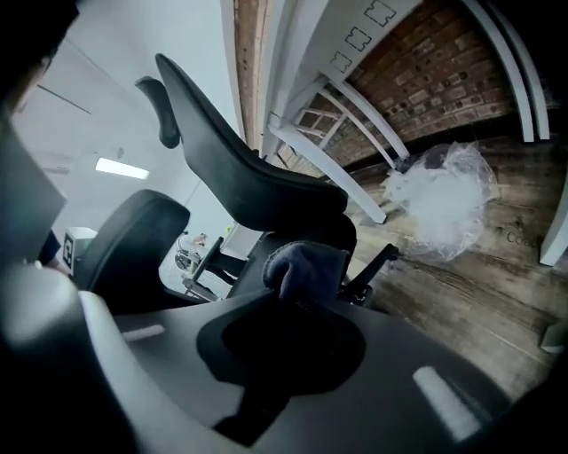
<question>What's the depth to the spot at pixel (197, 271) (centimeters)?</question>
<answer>49 cm</answer>
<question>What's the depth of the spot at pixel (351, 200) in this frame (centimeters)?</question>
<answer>100 cm</answer>
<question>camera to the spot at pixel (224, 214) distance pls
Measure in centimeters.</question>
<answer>299 cm</answer>
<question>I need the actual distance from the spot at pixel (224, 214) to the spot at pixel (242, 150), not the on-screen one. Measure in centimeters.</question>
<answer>313 cm</answer>
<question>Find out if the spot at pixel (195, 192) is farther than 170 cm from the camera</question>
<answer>yes</answer>
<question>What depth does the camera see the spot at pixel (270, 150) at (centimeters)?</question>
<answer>74 cm</answer>
